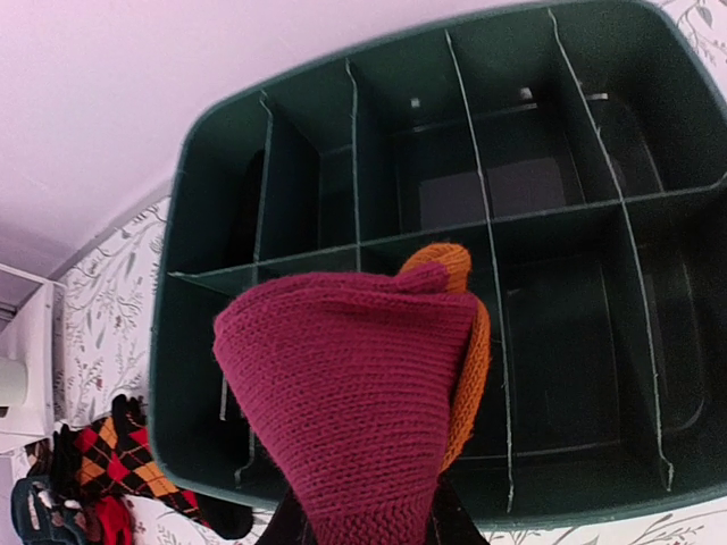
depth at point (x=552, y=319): 194 mm
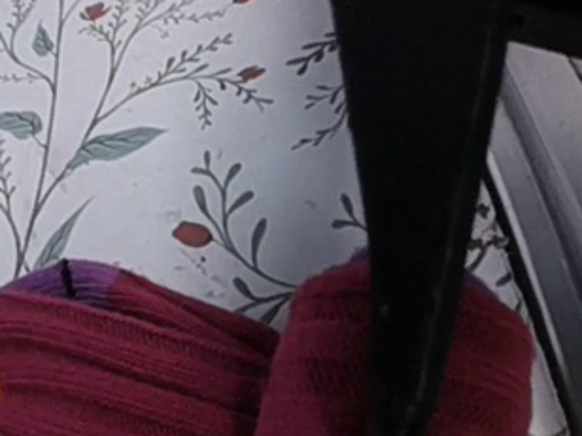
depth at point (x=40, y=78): 210 mm
